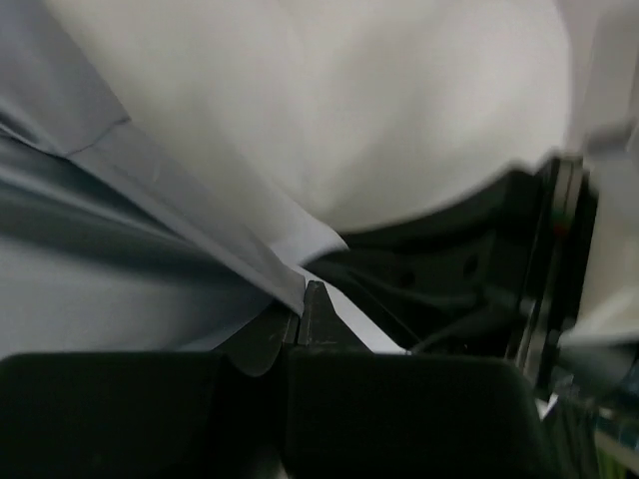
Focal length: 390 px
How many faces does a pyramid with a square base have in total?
It has five faces: the square base and four triangles.
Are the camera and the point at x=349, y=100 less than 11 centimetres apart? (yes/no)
No.
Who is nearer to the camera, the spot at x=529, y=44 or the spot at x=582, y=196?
spot at x=582, y=196
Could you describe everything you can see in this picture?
Dark gripper fingers fill the bottom edge, with smooth grey material that looks like cloth on the left and a big pale, cream-coloured shape across the top. On the right there is a blurry black object with a small reddish spot on it. The bottom right corner is cluttered and too blurred to make out.
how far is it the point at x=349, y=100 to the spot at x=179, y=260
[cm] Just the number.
13.2
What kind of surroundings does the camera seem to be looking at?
It is a dim, blurry close-up of pale and grey surfaces that look like soft fabric, with no clear sign of which room it is.
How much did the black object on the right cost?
I can't tell its price from a photo.
